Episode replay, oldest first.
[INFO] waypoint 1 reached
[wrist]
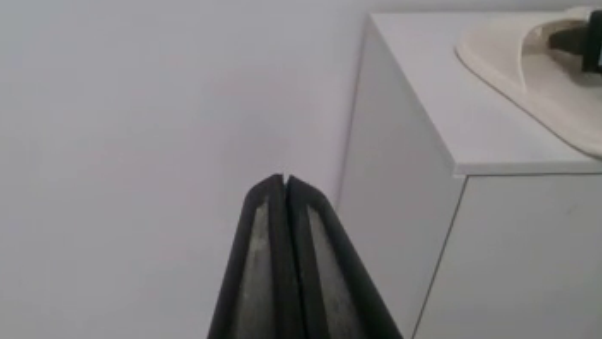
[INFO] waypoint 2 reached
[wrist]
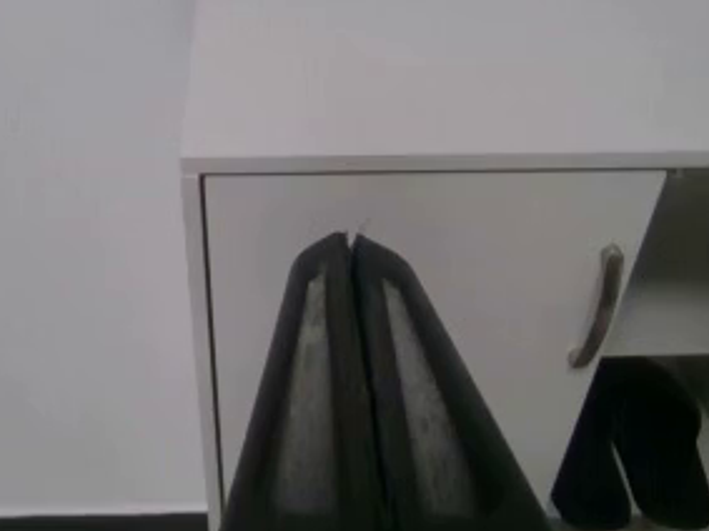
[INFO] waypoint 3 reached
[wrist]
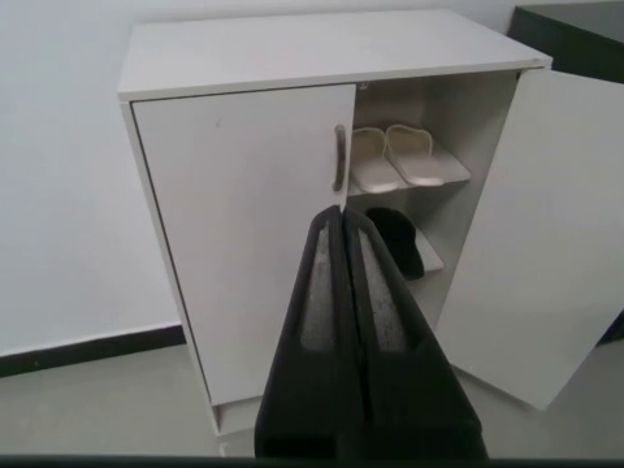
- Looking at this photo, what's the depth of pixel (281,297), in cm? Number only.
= 69.2
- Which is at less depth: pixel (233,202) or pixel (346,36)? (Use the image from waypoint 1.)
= pixel (346,36)
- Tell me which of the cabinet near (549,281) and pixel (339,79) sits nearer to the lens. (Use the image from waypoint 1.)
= cabinet near (549,281)
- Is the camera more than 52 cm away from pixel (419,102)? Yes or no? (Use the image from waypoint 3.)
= yes
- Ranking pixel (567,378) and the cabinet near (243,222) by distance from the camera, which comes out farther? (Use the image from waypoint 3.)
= pixel (567,378)
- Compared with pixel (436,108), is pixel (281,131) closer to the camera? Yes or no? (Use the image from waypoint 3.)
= yes
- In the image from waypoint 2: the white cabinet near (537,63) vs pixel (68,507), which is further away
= pixel (68,507)
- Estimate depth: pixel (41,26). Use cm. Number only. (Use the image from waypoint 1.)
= 57.3
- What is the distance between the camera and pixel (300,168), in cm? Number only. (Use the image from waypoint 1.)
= 71.9
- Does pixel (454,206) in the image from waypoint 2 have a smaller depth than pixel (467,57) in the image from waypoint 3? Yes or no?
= yes
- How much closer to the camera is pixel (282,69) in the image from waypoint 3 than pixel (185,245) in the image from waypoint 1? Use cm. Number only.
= 29.6
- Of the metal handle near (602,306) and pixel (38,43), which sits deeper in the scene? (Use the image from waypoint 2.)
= pixel (38,43)
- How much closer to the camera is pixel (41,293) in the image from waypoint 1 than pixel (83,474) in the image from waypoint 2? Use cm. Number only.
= 19.8
